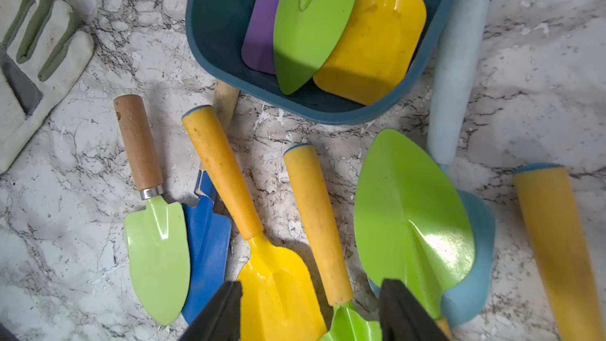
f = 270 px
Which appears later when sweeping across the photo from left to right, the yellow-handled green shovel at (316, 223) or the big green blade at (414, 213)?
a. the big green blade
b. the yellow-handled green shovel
a. the big green blade
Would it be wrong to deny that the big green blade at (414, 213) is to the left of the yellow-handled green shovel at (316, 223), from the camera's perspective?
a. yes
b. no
b. no
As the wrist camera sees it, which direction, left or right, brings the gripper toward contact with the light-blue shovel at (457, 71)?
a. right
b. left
a. right
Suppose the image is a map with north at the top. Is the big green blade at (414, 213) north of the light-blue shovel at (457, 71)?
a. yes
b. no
b. no
